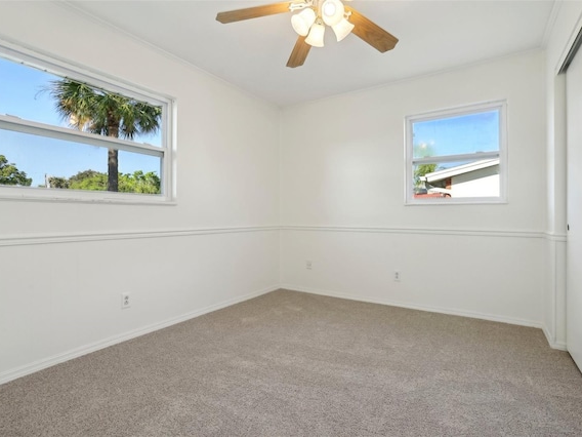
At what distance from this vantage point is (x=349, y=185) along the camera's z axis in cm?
386

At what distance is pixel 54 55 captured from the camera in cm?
220

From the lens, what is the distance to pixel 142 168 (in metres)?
2.87

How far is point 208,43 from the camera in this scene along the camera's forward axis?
2.74m

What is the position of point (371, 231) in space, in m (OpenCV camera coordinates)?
(0.96, 0.15, 3.69)

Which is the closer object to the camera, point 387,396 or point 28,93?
point 387,396

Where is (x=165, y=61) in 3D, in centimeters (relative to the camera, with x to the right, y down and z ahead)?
(-116, -146, 290)

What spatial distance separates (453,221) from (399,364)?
1.74 metres

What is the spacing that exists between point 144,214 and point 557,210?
340 centimetres

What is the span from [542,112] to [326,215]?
94.6 inches

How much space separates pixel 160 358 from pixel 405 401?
1667 millimetres

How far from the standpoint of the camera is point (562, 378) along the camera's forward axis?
1.92m

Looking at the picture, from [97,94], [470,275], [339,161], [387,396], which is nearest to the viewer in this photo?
[387,396]

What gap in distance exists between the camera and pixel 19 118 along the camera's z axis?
210 centimetres

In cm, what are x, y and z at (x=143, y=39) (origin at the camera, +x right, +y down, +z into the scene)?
(-125, -153, 268)

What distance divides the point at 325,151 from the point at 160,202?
2.15 meters

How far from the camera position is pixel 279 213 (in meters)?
4.44

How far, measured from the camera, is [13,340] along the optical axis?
2.01m

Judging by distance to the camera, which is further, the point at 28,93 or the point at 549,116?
the point at 549,116

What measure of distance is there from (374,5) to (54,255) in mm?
2846

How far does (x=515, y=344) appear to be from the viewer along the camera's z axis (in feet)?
8.01

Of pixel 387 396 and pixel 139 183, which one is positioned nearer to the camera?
pixel 387 396

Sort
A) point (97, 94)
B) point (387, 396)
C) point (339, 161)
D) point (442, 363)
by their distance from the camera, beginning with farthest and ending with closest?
point (339, 161), point (97, 94), point (442, 363), point (387, 396)
